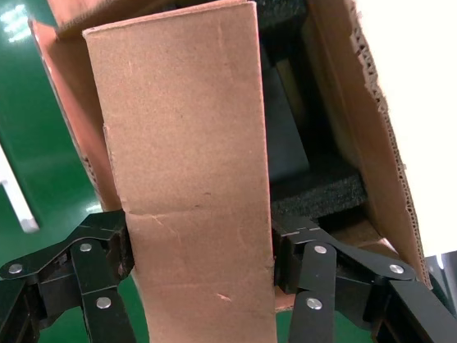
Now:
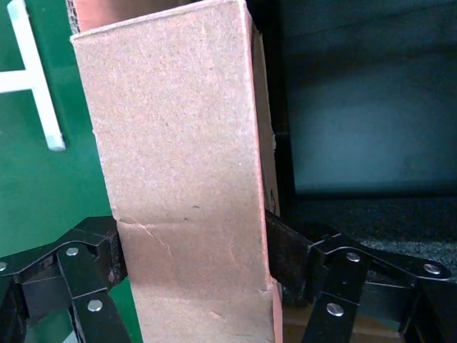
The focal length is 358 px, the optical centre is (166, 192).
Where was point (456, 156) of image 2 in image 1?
[288, 154]
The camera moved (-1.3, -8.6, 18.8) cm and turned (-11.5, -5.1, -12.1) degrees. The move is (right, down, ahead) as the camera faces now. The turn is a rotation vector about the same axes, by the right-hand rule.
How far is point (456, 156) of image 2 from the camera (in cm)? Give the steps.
Match in image 1: (288, 154)
Lens distortion: too large to triangulate
Depth ≈ 32.8 cm
